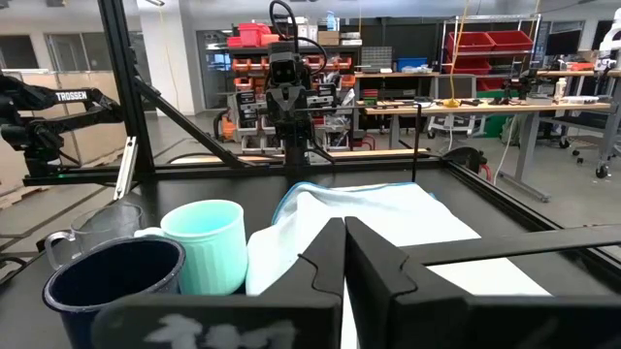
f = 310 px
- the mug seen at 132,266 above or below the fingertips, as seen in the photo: below
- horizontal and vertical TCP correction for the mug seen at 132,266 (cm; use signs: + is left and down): [+19.0, +13.6]
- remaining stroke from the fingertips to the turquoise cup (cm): 23.6
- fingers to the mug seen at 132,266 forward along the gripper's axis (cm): 15.9
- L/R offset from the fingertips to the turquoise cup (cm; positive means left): +14.4
